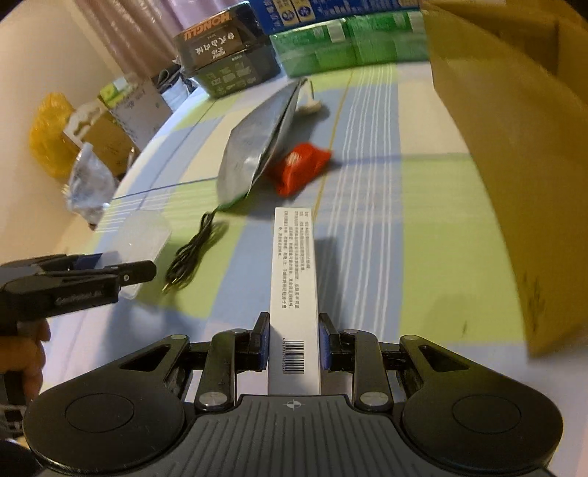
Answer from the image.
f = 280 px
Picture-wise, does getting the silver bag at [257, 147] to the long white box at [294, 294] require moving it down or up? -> down
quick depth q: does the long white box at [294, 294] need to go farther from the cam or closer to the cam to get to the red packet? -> farther
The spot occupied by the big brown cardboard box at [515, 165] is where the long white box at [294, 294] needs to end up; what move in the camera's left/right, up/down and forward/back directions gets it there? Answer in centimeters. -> 12.8 cm to the right, 7.1 cm up, 1.8 cm back
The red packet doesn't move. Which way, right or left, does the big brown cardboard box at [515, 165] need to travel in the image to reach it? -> left
